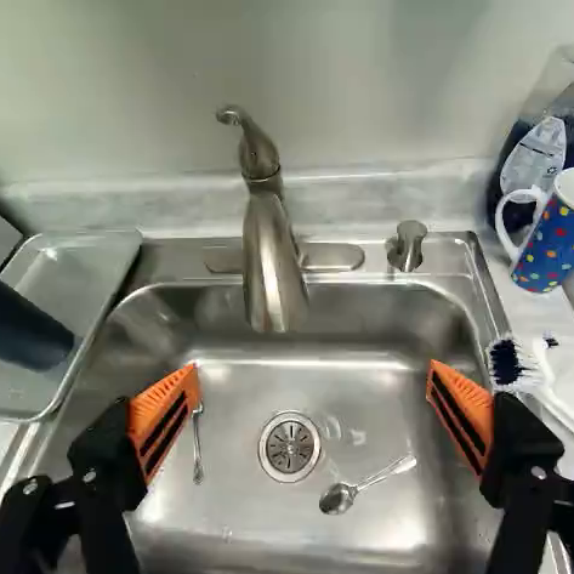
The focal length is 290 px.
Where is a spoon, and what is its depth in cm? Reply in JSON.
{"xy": [336, 500], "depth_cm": 46.5}
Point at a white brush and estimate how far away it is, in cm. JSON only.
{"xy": [516, 369], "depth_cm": 30.4}
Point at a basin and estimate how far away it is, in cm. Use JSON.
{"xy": [344, 379], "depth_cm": 56.5}
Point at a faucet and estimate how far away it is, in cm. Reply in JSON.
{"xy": [273, 285], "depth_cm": 21.1}
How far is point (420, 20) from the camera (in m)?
0.302
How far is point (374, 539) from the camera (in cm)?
42.8
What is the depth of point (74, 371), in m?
0.384
